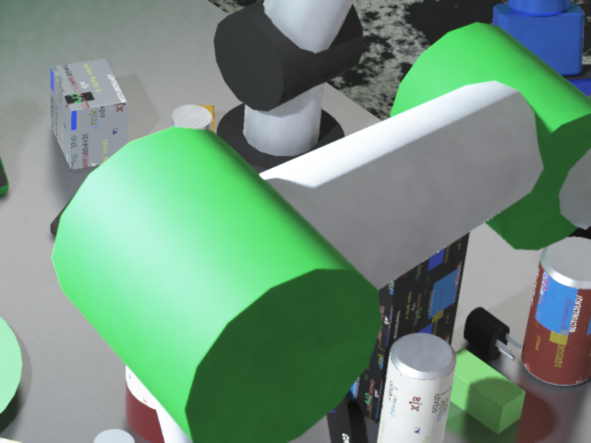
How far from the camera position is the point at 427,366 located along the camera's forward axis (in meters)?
1.59

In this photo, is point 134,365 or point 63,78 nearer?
point 134,365

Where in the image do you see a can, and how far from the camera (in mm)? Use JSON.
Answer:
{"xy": [560, 315], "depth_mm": 1726}

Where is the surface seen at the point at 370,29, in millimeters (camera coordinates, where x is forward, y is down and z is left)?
(3398, -320, -126)

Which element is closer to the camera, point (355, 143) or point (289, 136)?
point (355, 143)

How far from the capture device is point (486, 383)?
1730mm

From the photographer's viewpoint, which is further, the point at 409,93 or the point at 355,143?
the point at 409,93

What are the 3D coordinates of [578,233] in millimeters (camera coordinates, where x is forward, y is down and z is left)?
(2962, 18, -412)

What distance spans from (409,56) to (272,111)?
145.6 cm

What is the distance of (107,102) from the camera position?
1.93m

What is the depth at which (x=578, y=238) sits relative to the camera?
174.7 cm

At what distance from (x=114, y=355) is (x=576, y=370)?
0.40 metres

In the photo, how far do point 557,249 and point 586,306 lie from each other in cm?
5.6

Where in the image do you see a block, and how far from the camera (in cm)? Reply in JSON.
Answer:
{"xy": [486, 392], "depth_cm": 172.1}

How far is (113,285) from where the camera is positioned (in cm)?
90.8

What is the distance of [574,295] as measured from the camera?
1709 millimetres

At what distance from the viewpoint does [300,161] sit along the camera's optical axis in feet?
3.42

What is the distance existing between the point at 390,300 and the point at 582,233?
4.504 ft

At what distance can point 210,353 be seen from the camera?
865 mm
